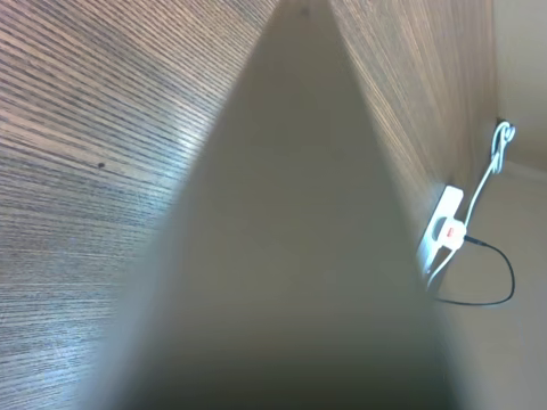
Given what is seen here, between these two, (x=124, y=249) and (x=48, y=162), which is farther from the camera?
(x=124, y=249)

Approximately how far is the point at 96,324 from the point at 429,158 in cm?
45.3

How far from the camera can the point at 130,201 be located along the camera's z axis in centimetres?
18.2

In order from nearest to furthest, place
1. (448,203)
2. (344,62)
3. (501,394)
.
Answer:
(344,62) < (448,203) < (501,394)

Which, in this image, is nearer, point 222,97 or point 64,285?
point 64,285

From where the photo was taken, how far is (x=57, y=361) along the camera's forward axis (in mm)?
185

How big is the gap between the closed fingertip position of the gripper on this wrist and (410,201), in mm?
453

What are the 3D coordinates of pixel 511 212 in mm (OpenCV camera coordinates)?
(598, 19, 883)

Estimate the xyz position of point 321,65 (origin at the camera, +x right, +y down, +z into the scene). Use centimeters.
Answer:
(3.4, -9.6, 25.2)

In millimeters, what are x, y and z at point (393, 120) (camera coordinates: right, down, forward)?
(123, -87, 370)

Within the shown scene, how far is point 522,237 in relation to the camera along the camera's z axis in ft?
2.807

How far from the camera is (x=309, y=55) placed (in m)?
0.238

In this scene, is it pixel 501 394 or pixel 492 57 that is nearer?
pixel 492 57

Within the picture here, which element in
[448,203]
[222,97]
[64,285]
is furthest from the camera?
[448,203]

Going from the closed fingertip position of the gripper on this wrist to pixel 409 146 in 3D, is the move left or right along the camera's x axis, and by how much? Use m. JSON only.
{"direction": "right", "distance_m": 0.156}

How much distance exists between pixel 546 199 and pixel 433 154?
57.4 centimetres

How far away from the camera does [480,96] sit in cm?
58.4

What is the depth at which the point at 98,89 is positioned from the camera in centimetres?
15.3

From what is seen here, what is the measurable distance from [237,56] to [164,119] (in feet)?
0.173

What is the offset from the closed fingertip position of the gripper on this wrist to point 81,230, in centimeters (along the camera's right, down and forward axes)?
(-9.1, -2.3, 7.4)

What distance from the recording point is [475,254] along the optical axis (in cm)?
88.8

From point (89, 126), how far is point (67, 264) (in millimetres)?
62

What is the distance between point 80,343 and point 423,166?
44.8 centimetres

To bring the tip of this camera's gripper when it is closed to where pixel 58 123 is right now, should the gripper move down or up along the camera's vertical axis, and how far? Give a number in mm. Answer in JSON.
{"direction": "up", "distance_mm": 65}

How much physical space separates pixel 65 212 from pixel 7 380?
0.264 ft

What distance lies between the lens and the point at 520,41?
0.515m

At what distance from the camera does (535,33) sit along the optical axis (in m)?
0.487
